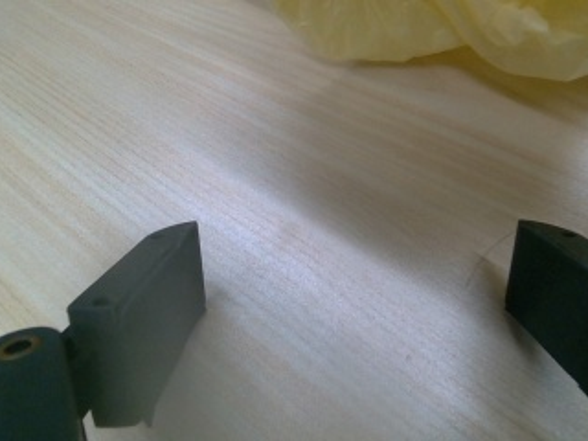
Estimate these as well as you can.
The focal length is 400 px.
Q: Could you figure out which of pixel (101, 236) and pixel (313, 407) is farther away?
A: Pixel (101, 236).
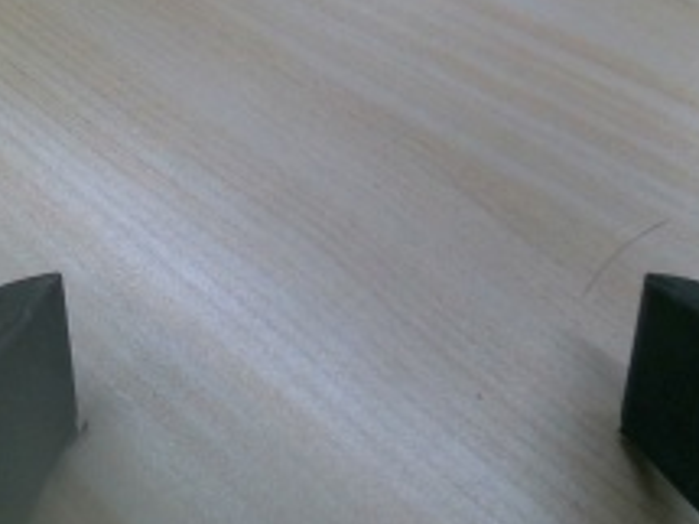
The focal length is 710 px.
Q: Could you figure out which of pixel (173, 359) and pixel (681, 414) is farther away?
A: Pixel (173, 359).
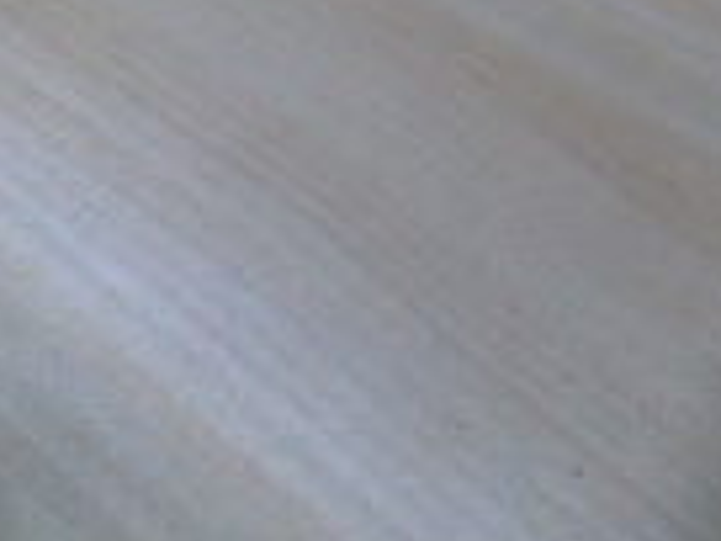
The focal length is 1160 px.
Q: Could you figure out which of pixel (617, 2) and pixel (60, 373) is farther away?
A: Pixel (617, 2).
